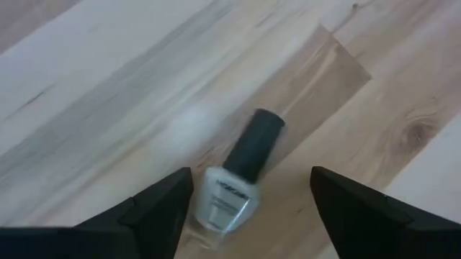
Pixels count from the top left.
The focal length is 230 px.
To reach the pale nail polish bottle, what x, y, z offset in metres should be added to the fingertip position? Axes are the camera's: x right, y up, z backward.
(-0.013, -0.013, 0.010)
